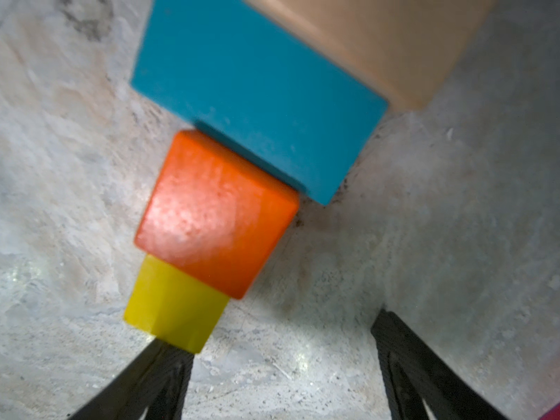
Tell me the distance from the viewpoint to the surface at [96, 296]. (in m) Reply in plain English.

I'd estimate 0.096 m.

The yellow cube at pixel [173, 305] is how far from the camera, in m? Reply in plain English.

The yellow cube at pixel [173, 305] sits about 0.072 m away.

What is the depth value of the orange cube at pixel [212, 214], in m? Reply in plain English.

It's roughly 0.057 m from the lens.

How far apart, point to point, are the yellow cube at pixel [173, 305] and the surface at [333, 321], in m? Reply in plain English.

approx 0.062 m

From the camera, how far is the surface at [548, 264], in m? Reply in plain English.

Roughly 0.089 m from the viewpoint.

Work out how far the surface at [520, 405] is from the camera's viewpoint. (in m) Reply in plain English.

The surface at [520, 405] sits about 0.108 m away.

Looking at this photo, what's the depth of the surface at [333, 321], in m? Reply in plain English.

It's about 0.097 m away.

I'd like the distance from the camera to the surface at [466, 61]. (in m) Reply in plain English.

Approximately 0.072 m.

